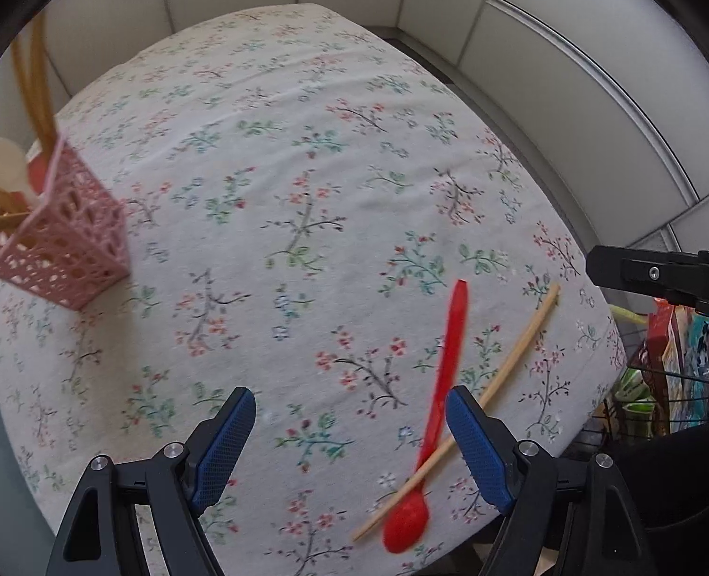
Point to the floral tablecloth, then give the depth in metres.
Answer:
(303, 194), 0.203 metres

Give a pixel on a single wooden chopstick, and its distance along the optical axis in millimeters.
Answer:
[506,373], 176 millimeters

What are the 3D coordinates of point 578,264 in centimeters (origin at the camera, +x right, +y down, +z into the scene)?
(21.2, -2.8, 21.7)

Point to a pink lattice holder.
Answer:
[63, 236]

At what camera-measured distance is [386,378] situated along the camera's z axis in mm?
169

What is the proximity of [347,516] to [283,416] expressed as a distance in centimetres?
7.6

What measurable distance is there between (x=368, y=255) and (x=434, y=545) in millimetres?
207

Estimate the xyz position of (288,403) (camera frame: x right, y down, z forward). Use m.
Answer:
(-0.039, 0.067, 0.157)

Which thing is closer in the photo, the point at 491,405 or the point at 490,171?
the point at 491,405

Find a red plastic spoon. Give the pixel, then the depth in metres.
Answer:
(439, 391), 0.170 metres

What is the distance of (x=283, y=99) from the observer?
9.34 inches

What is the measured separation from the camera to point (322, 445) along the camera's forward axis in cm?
15.2

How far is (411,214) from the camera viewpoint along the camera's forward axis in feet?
0.680

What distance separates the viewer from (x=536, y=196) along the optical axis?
0.234 meters

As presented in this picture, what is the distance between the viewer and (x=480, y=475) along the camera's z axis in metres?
0.069

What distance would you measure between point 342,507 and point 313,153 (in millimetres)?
255

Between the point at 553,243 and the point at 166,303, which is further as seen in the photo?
the point at 553,243

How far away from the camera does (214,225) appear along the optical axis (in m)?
0.187

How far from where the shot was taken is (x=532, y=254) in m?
0.213

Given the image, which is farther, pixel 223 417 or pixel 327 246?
pixel 327 246

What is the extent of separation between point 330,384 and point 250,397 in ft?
0.232
